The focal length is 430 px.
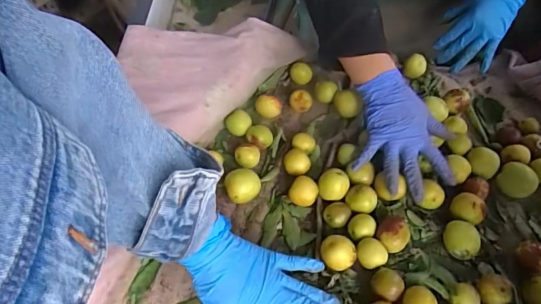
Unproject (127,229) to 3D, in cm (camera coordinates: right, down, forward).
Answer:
(-12.0, 6.5, 36.7)

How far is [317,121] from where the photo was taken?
0.606 meters

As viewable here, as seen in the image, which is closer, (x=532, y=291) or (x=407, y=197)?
(x=532, y=291)

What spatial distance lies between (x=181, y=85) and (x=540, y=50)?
0.528m

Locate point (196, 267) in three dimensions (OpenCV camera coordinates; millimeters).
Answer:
(-68, 107, 401)

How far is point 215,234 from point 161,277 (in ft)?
0.392

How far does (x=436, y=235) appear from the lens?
0.505m

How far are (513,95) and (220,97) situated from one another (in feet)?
1.444

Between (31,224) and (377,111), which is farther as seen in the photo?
(377,111)

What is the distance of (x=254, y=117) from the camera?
0.612 m

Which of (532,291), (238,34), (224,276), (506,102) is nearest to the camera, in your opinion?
(224,276)

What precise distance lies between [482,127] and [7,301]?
587mm

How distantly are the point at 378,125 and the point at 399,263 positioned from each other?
0.172m

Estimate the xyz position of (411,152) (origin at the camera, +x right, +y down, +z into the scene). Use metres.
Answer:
(0.173, 0.001, 0.525)

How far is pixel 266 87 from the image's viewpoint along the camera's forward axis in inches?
24.61

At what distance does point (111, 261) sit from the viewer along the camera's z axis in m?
0.433

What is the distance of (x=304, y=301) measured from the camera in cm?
42.7

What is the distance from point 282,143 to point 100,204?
353mm

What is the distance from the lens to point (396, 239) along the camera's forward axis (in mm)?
480

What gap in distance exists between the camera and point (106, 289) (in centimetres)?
43.0

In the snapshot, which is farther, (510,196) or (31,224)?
(510,196)

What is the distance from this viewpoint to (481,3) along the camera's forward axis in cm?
62.1

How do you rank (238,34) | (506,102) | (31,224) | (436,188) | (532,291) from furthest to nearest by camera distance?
(506,102), (238,34), (436,188), (532,291), (31,224)
